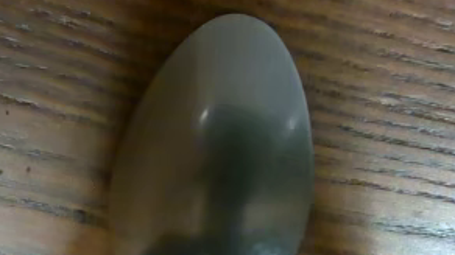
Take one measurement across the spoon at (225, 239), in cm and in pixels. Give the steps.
Real size ≈ 2.9 cm
Edge pixels: (114, 239), (299, 239)
Size in pixels = 299 − 114 = 185 px
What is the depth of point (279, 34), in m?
0.07
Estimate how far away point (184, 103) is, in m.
0.07
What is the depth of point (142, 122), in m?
0.07
